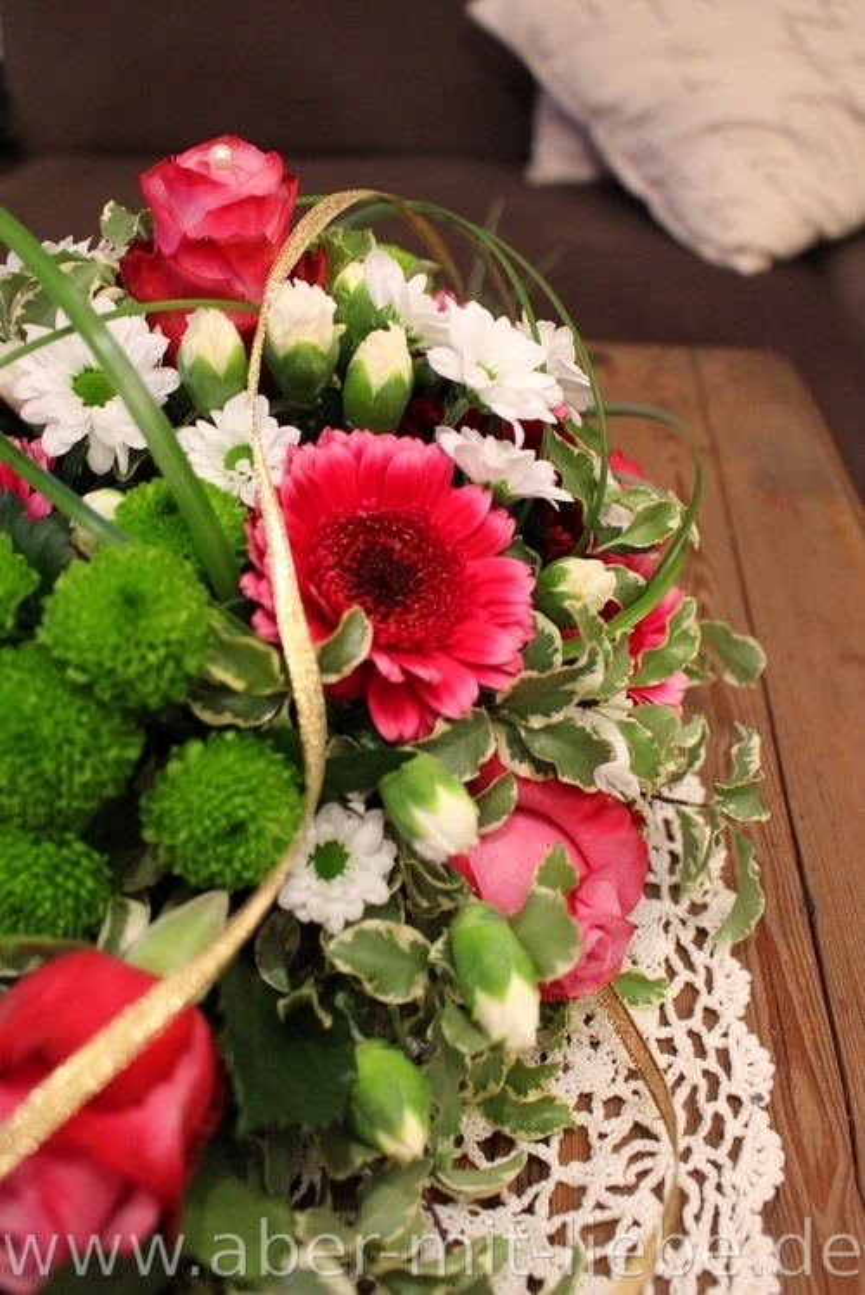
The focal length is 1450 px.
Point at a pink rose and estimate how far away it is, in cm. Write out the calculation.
Pixel: (592, 861)
Edge pixels: (495, 756), (620, 969)
Size in the image = √((620 - 495)² + (969 - 756)²) = 247 px
Actual size ≈ 7.9 cm
Distance from the camera = focal length × actual size / size in the image = 1450 × 7.9 / 247 = 46.4 cm
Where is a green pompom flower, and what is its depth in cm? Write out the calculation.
Pixel: (130, 625)
Edge pixels: (57, 580), (199, 669)
Size in the image = √((199 - 57)² + (669 - 580)²) = 168 px
Actual size ≈ 4.6 cm
Distance from the camera = focal length × actual size / size in the image = 1450 × 4.6 / 168 = 39.7 cm
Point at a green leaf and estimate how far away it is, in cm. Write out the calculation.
Pixel: (281, 1057)
Edge pixels: (225, 972), (326, 1122)
Size in the image = √((326 - 225)² + (1122 - 972)²) = 181 px
Actual size ≈ 5.1 cm
Distance from the camera = focal length × actual size / size in the image = 1450 × 5.1 / 181 = 40.9 cm
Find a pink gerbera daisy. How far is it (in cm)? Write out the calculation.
Pixel: (402, 574)
Edge pixels: (319, 440), (474, 699)
Size in the image = √((474 - 319)² + (699 - 440)²) = 302 px
Actual size ≈ 9.3 cm
Distance from the camera = focal length × actual size / size in the image = 1450 × 9.3 / 302 = 44.7 cm
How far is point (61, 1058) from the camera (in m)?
0.375
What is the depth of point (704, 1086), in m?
0.500
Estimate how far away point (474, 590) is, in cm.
45.3
